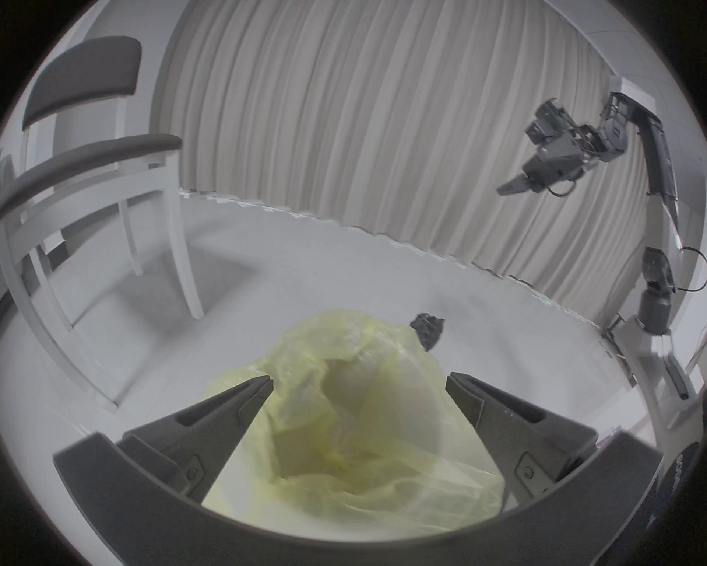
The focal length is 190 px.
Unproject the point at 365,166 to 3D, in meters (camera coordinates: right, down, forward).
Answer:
(0.081, -0.738, 1.092)

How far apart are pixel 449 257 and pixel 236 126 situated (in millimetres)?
1876

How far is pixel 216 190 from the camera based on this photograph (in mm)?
1207

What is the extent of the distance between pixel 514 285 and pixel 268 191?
2.138 meters

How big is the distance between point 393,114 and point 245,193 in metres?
1.164

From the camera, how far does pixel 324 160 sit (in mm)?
1094

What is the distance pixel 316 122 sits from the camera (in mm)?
962

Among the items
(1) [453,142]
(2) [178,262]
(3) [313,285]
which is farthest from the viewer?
(1) [453,142]

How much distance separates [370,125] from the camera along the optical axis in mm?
933

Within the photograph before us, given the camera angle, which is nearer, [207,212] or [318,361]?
[318,361]

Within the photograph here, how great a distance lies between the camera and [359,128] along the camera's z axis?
0.984 metres

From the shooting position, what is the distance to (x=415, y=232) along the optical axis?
1.313 m

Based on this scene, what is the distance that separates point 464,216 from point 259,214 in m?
1.395

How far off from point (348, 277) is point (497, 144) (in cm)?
127.2

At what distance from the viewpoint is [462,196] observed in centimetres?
110.6

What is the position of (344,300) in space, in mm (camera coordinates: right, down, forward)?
(-31, 65, 679)

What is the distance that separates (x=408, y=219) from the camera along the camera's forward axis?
4.041 feet

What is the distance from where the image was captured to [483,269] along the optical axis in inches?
54.84

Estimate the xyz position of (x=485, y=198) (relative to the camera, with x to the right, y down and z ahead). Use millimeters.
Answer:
(912, -579, 1077)

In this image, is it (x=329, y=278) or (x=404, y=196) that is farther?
(x=404, y=196)

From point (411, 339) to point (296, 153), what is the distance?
135.9 centimetres

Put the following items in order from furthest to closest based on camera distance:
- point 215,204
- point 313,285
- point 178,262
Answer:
point 215,204
point 313,285
point 178,262

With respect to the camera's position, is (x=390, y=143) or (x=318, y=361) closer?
(x=318, y=361)
